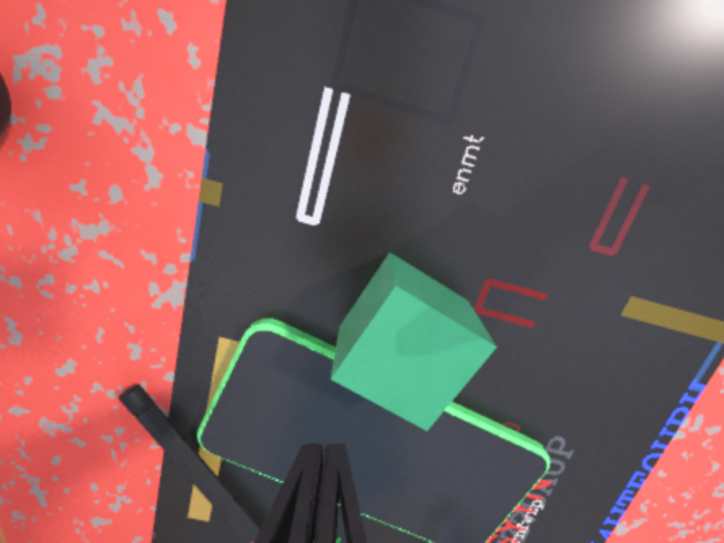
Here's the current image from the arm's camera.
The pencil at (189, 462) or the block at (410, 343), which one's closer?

The block

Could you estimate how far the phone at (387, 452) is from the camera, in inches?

6.9 inches

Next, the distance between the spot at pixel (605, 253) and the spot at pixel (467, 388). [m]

0.081 metres

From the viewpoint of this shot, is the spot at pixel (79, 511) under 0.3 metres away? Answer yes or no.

Yes

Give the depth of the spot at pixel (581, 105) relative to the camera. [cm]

13.6 centimetres

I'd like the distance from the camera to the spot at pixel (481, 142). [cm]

14.1 centimetres

